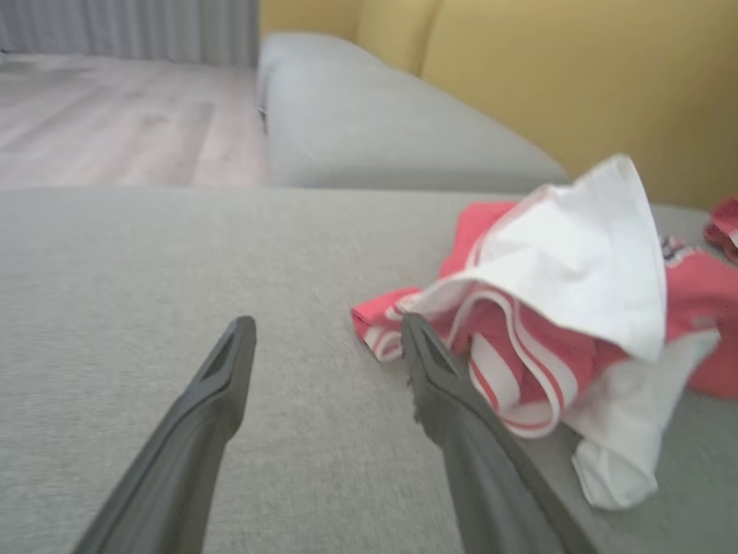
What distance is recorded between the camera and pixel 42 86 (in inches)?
78.66

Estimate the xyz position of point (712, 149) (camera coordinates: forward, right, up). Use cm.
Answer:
(68.7, 58.4, 21.7)

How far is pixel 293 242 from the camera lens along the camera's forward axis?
31.5 centimetres

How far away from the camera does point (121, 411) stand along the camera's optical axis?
6.74 inches

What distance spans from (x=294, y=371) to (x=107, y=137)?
177.3cm

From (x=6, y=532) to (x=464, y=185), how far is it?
2.311 ft

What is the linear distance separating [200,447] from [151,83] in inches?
116.91

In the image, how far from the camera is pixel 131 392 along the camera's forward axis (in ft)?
0.590

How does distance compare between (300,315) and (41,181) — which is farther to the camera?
(41,181)

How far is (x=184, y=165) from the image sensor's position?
1.354m

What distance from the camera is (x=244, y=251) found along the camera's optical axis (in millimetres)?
295

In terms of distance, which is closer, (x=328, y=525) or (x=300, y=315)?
(x=328, y=525)

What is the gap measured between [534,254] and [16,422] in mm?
270

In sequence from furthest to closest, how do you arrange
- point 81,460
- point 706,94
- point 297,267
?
point 706,94, point 297,267, point 81,460

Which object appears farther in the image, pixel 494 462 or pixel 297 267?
pixel 297 267

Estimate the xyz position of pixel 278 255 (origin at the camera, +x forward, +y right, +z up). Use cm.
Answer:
(29.6, -7.2, 1.7)

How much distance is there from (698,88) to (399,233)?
633 mm

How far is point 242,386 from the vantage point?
0.083m

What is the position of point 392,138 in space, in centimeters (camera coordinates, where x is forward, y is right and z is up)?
(70.7, 4.1, 25.4)

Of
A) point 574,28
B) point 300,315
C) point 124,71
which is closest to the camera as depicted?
point 300,315

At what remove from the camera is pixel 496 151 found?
75.9cm

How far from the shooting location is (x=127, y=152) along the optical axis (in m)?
1.375

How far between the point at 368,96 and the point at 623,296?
2.917 feet
